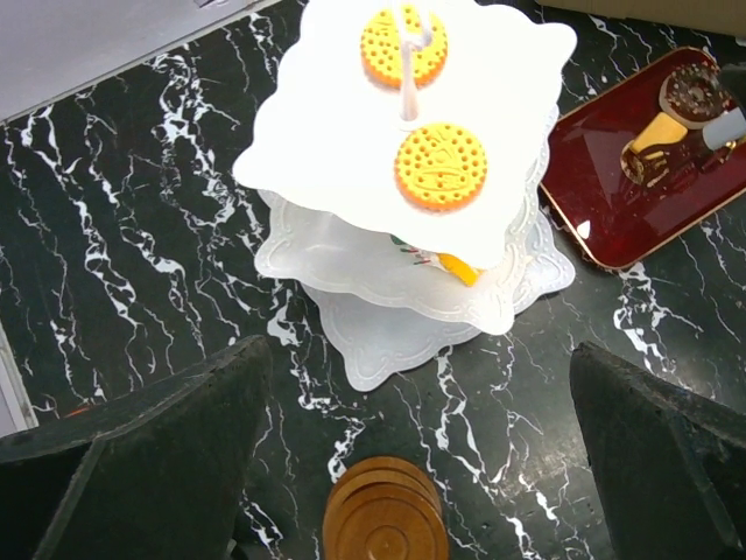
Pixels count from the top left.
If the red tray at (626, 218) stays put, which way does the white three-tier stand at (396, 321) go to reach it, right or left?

right

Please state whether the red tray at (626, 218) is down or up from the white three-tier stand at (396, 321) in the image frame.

up

